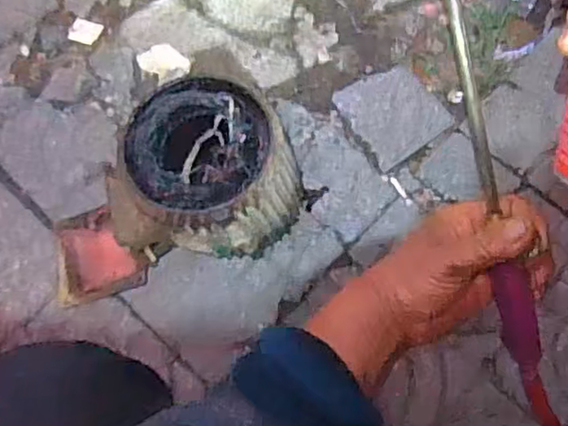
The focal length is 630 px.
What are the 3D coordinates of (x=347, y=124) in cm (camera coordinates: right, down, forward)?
(9.9, -13.3, 93.8)

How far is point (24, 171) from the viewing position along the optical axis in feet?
3.25

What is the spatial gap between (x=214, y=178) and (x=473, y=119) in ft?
1.21

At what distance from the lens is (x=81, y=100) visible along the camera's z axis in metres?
1.02

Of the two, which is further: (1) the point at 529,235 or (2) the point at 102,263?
(2) the point at 102,263

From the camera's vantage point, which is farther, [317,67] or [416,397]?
[317,67]

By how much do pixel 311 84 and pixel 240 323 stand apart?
377 mm

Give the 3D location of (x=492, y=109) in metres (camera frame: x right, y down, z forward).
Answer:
(0.328, -0.162, 0.933)

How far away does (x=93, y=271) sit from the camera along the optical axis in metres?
0.92

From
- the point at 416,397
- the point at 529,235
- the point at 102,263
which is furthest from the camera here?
the point at 102,263

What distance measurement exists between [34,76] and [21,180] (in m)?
0.18

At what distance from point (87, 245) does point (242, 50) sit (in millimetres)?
373

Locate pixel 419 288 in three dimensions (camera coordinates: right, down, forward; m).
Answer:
(0.093, 0.051, 0.416)

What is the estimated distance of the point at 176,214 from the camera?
0.72 meters

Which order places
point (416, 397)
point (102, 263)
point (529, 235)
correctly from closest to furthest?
1. point (529, 235)
2. point (416, 397)
3. point (102, 263)

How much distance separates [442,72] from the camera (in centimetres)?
94.6

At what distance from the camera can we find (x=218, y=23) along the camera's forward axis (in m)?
1.04

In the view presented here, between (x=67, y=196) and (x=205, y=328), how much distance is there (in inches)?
11.03

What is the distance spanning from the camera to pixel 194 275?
0.90m

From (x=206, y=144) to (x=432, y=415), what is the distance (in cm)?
43.8

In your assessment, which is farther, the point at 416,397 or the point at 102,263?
the point at 102,263

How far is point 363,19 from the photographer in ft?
3.31

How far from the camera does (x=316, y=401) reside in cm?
39.6
